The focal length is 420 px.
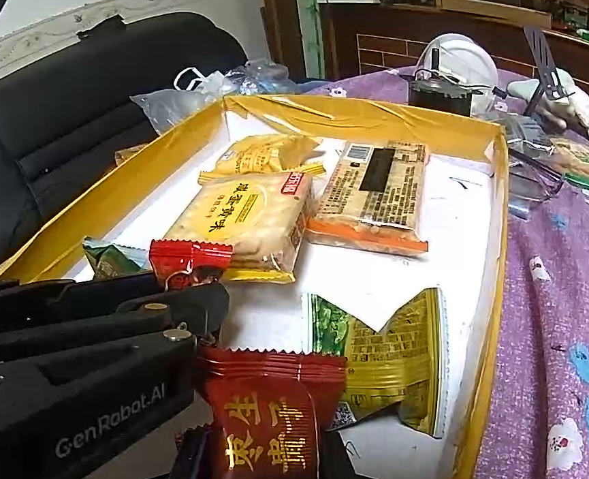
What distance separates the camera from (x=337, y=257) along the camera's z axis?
8.69 inches

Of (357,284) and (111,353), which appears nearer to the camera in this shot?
(111,353)

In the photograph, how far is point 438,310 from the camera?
14.2 cm

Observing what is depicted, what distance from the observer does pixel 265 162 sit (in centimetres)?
25.9

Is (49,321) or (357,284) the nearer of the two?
(49,321)

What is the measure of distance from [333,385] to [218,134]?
271mm

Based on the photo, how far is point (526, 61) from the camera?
3.037ft

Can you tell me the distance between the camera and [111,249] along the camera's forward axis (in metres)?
0.199

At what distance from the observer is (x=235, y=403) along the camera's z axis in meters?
0.102

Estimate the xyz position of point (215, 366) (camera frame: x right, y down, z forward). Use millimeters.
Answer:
(-22, 35, 112)

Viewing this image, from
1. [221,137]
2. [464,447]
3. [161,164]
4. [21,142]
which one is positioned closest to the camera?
[464,447]

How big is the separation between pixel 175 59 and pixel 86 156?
423 millimetres

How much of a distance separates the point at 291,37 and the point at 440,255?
61.75 inches

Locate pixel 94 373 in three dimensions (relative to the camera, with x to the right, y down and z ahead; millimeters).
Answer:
(-38, 24, 70)

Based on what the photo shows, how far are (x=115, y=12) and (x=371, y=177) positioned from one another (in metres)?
1.372

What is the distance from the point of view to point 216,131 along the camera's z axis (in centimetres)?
34.1

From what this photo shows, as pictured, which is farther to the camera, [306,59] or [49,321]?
[306,59]

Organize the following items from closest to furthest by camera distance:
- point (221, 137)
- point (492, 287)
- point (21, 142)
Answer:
point (492, 287) < point (221, 137) < point (21, 142)

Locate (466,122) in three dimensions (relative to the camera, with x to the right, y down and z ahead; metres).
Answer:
(0.120, -0.087, 0.271)

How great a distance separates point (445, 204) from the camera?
0.830 ft

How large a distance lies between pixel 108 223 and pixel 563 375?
0.262 meters

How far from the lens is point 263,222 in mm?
200

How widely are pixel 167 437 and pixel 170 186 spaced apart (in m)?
0.199
